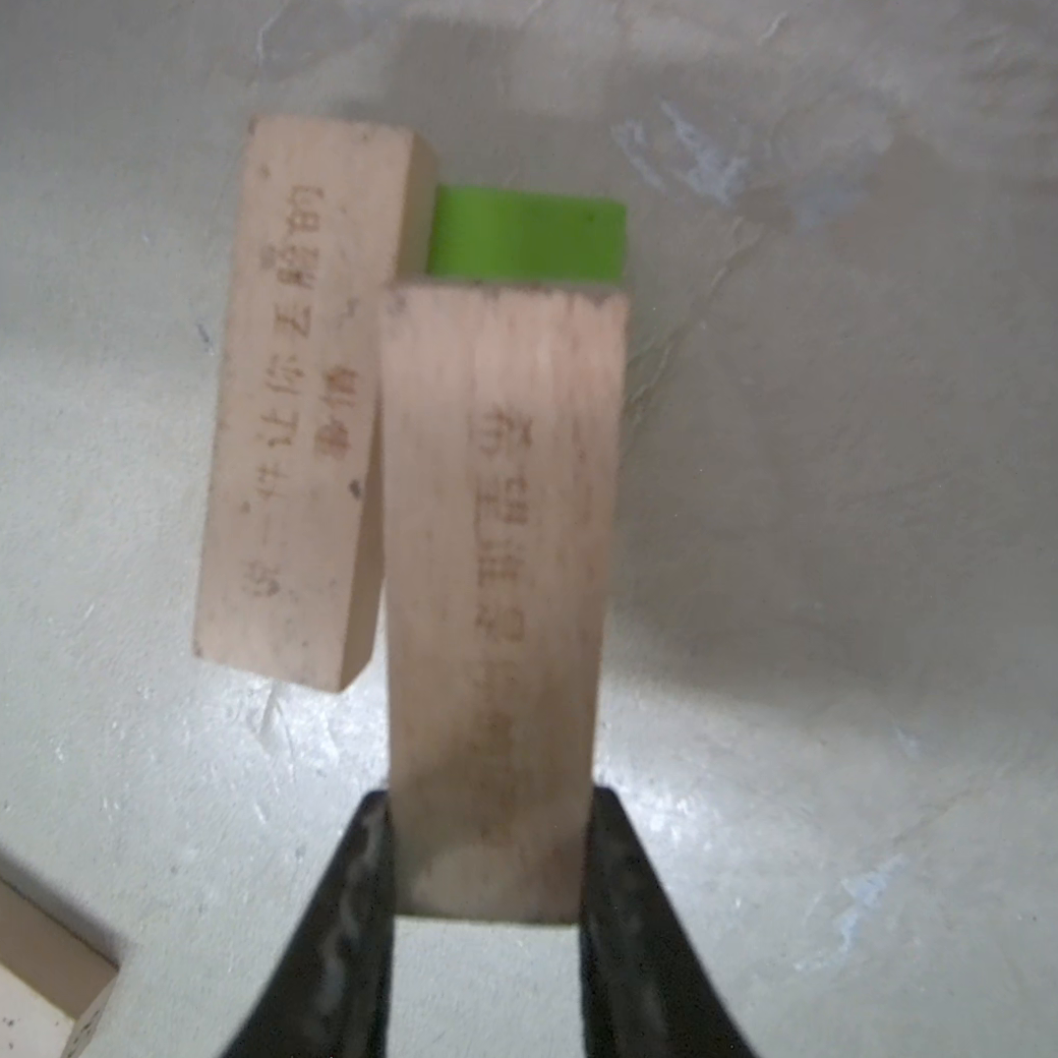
The object referred to as the tan plank at 501,361 is roughly 6.3 cm long.
To fit around the tan plank at 501,361, the fingers should spread 2.4 cm.
The photo places the tan plank at 501,361 at a depth of 6.8 cm.
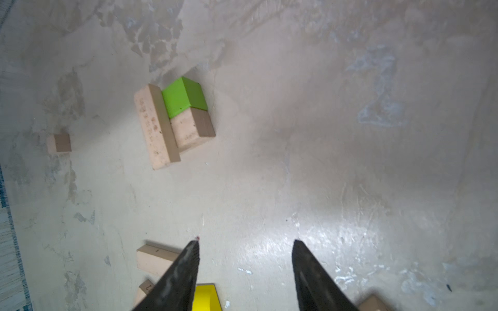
To fit around the tan block at 149,101, the fingers should spread 2.7 cm.
The photo places the tan block at 149,101 at a depth of 16.8 cm.
